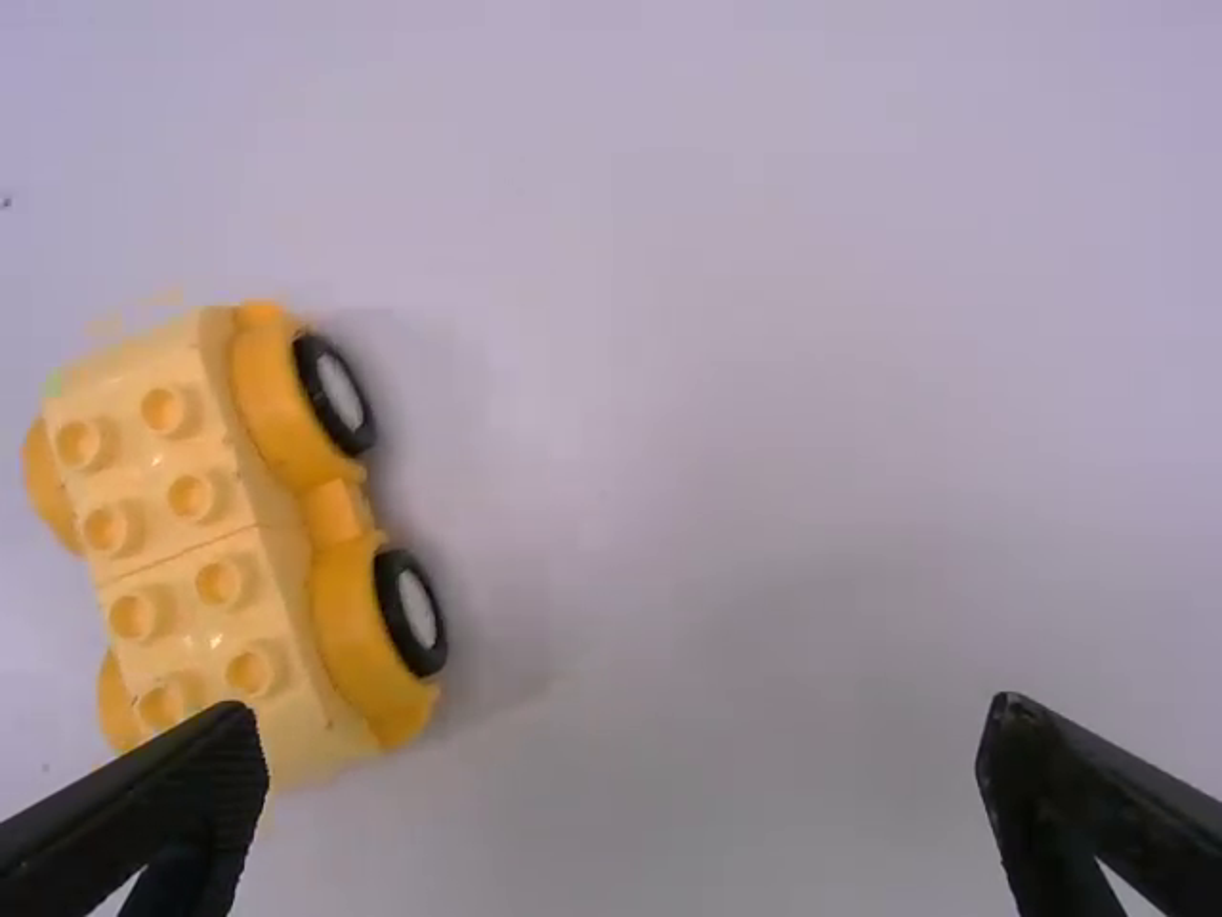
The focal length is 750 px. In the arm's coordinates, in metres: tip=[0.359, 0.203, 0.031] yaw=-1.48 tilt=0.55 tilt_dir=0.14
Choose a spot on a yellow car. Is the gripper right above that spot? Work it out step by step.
Yellow car: pixel (193, 453)
Where the gripper would land: (631, 659)
Error right in the image ≈ -0.076 m
Error up in the image ≈ 0.042 m
Image right, in the arm's axes = (cos(yaw), sin(yaw)) = (cos(-1.48), sin(-1.48)) = (0.091, -0.996)
Image up, in the arm's axes = (-sin(yaw), cos(yaw)) = (0.996, 0.091)
Move = error right × image right + error up × image up = -0.076 × (0.091, -0.996) + 0.042 × (0.996, 0.091) = (0.035, 0.080) m
New position = tip + move = (0.359, 0.203) + (0.035, 0.080) = (0.394, 0.283) m
Distance to move = √(0.035² + 0.080²) = 0.087 m
Lined up (within 0.02 m)? 0.087 ≥ 0.02, so no
